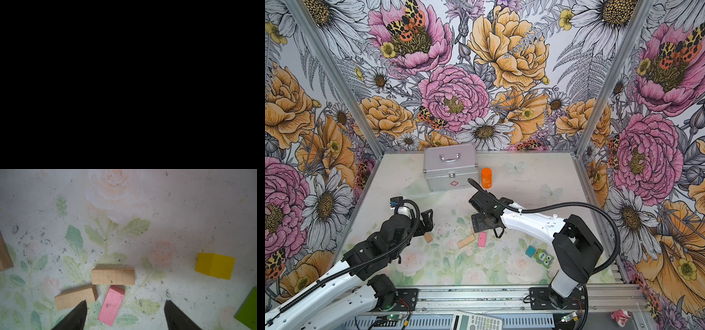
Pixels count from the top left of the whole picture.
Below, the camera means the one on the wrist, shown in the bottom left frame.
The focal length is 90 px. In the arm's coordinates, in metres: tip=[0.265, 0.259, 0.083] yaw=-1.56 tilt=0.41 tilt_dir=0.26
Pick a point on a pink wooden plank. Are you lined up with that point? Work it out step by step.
Pink wooden plank: pixel (111, 305)
Where the gripper would land: (128, 283)
Offset right in the image ≈ -0.030 m
Offset up in the image ≈ -0.039 m
Image right, in the arm's axes = (cos(yaw), sin(yaw)) = (cos(-1.56), sin(-1.56)) = (0.011, -1.000)
Image up, in the arm's axes = (-sin(yaw), cos(yaw)) = (1.000, 0.011)
Move = offset right × image right + offset up × image up = -0.030 × (0.011, -1.000) + (-0.039) × (1.000, 0.011) = (-0.039, 0.030) m
New position = tip + move = (0.265, 0.259) + (-0.039, 0.030) = (0.226, 0.289) m
Length of the move = √((-0.039)² + 0.030²) = 0.049 m
Lined up (within 0.02 m)? 0.049 ≥ 0.02, so no
